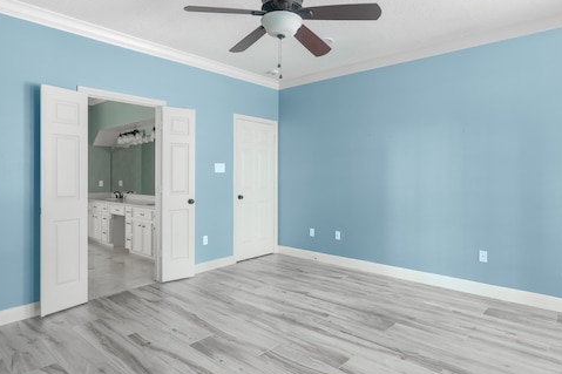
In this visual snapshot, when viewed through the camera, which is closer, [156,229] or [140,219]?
[156,229]

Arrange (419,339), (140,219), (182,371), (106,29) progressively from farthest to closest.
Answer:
(140,219) > (106,29) > (419,339) > (182,371)

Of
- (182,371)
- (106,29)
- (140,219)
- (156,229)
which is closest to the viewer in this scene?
(182,371)

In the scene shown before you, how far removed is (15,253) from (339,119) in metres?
4.23

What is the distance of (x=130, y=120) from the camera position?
6.21m

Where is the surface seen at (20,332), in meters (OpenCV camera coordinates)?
(-2.24, 1.24, 2.90)

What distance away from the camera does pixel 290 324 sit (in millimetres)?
3204

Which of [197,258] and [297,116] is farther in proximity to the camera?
[297,116]

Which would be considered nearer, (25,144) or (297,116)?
(25,144)

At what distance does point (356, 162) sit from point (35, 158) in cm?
388

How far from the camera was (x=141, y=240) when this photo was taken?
5374 millimetres

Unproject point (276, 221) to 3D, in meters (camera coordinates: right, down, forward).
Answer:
(-0.10, 0.57, 5.93)

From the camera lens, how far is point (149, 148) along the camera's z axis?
6.85 m

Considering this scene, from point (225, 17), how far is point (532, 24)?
3151mm

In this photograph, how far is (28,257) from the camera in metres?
3.17

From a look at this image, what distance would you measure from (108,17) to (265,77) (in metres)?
2.69

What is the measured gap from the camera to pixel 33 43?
3.10 meters

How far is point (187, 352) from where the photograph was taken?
2.66m

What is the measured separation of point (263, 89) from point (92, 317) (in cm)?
402

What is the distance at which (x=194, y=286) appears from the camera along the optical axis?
4155 mm

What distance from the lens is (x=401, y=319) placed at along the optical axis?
3355mm

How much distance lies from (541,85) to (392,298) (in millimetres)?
2703

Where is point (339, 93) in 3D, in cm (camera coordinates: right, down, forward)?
(87, -142, 511)
